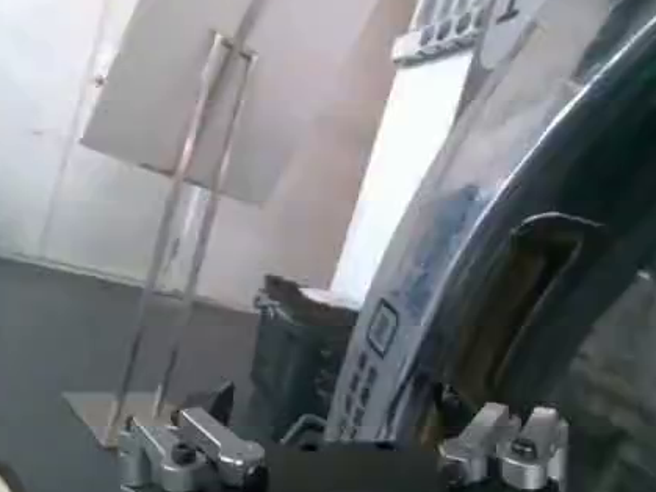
farther from viewpoint the leaning board @ 155,82 vs the surface at 3,0 = surface at 3,0
depth to the surface at 326,379 (m) = 1.4
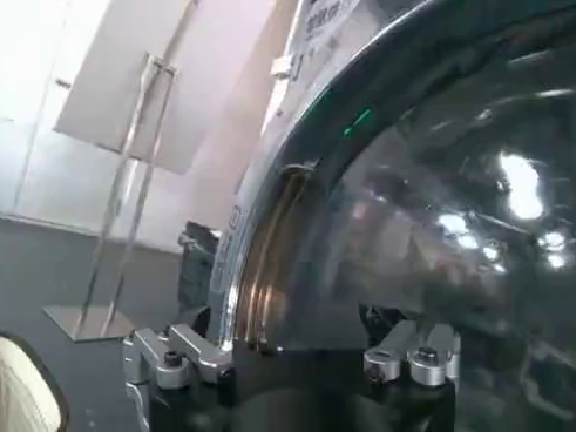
farther from viewpoint the surface at 218,292 vs the surface at 164,24 = surface at 164,24
depth to the surface at 158,207 (m) = 3.3
